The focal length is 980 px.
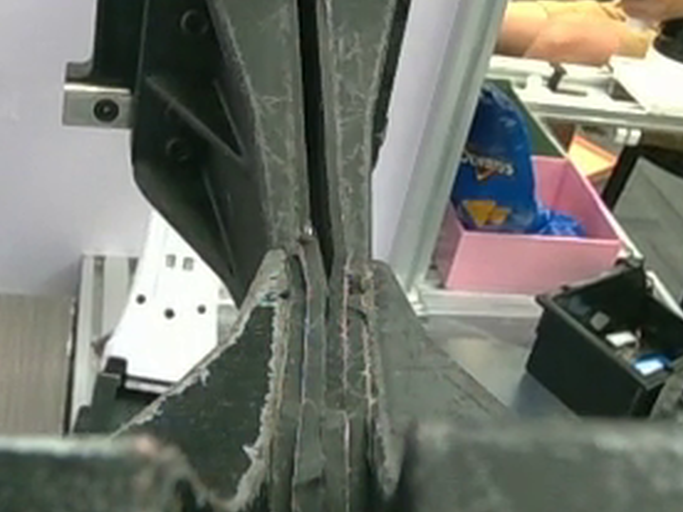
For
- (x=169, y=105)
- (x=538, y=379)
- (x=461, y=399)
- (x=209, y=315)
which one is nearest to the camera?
(x=461, y=399)

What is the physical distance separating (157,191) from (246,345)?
109 millimetres

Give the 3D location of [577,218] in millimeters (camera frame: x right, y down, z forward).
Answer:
(243, -39, 999)

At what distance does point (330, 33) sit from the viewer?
18.0 cm

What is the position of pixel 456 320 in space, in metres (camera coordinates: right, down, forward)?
(0.107, 0.058, 0.909)

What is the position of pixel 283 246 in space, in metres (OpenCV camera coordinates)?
(-0.010, -0.002, 0.166)

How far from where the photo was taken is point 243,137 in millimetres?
177

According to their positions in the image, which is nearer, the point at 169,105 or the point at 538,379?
the point at 169,105

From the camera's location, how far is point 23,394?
0.727 metres

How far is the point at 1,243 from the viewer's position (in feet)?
2.726

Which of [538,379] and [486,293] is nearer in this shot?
[538,379]

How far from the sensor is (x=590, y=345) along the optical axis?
2.622 ft

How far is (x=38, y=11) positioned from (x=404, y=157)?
33.3 cm

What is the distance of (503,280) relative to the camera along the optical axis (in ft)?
3.077

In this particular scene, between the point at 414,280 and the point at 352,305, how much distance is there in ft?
2.665

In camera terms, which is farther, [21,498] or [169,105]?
[169,105]

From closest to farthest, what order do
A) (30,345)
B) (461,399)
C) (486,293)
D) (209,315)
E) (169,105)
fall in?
(461,399)
(169,105)
(209,315)
(30,345)
(486,293)

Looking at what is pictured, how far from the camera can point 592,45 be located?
146.1 centimetres

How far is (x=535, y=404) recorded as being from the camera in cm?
83.0

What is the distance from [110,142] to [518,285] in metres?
0.408

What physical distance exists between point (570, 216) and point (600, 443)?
0.970 meters

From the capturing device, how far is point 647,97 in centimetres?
139.0
